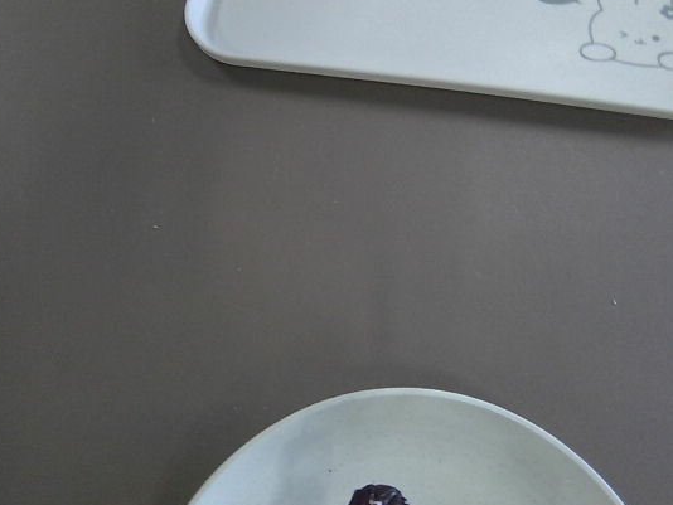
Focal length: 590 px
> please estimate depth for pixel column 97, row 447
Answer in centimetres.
26.1 centimetres.
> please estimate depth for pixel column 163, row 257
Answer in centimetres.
29.1 centimetres.
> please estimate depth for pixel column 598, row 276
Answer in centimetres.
28.6 centimetres.
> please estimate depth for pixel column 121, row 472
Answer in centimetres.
25.7 centimetres.
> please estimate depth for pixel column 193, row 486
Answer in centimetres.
25.5 centimetres.
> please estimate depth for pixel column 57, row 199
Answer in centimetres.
30.3 centimetres.
